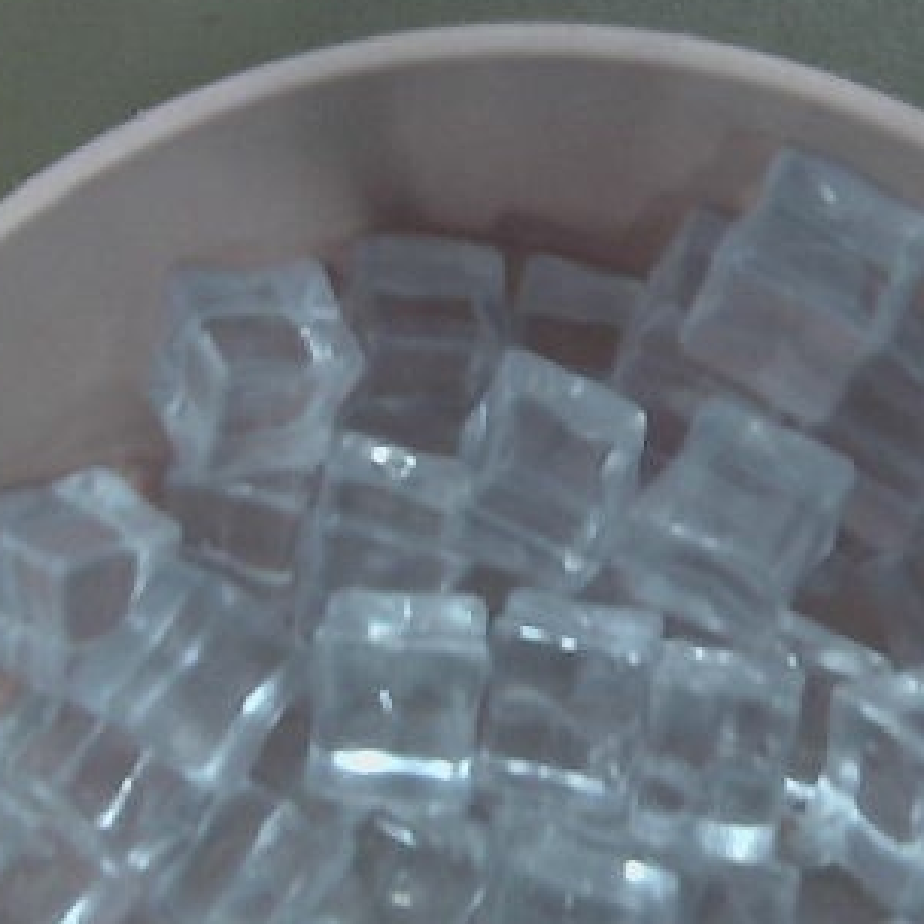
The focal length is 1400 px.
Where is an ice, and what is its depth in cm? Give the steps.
Pixel: (813, 278)
Opposite edges: (747, 388), (869, 184)
Apparent span = √((869 - 747)² + (388 - 184)²) = 238 px
Real span ≈ 3.0 cm
Depth = focal length × real span / apparent span = 1400 × 3.0 / 238 = 17.6 cm
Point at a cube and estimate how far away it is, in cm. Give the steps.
Pixel: (259, 363)
Opposite edges: (152, 376), (358, 365)
Apparent span = √((358 - 152)² + (376 - 365)²) = 206 px
Real span ≈ 2.8 cm
Depth = focal length × real span / apparent span = 1400 × 2.8 / 206 = 19.0 cm
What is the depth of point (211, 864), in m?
0.194
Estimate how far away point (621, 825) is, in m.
0.188
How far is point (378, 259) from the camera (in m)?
0.194
